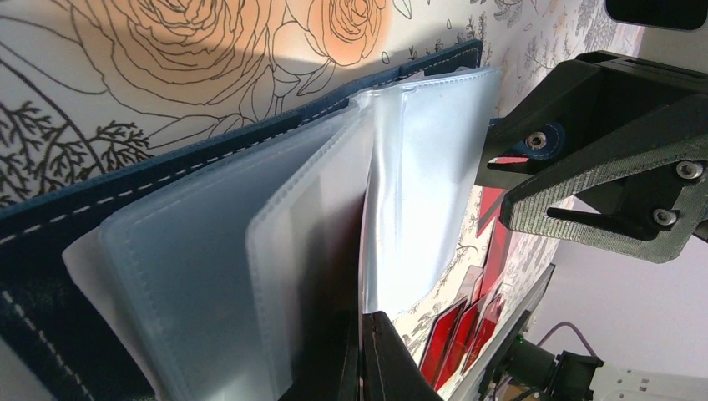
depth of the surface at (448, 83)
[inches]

Approximately 5 inches

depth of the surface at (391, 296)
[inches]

Approximately 6 inches

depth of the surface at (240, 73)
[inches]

Approximately 3 inches

